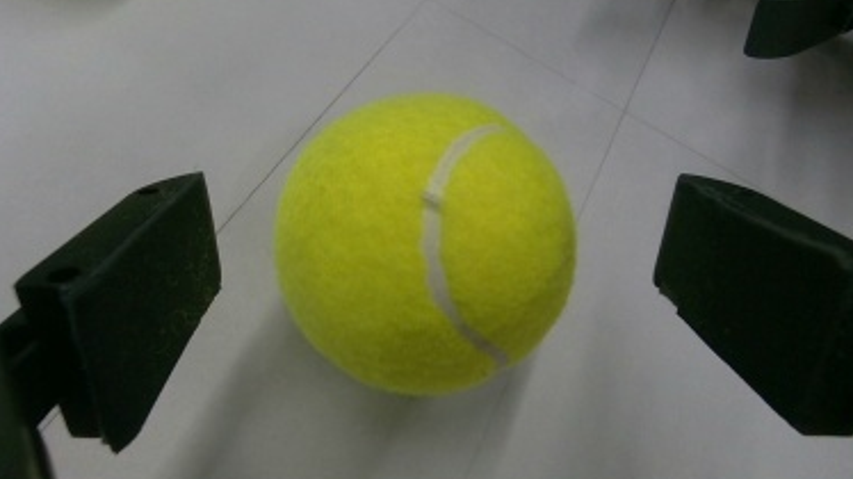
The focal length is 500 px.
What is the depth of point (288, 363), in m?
0.129
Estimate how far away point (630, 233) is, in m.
0.172
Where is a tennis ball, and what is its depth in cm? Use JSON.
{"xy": [425, 222], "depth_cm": 8.4}
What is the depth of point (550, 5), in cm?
21.9
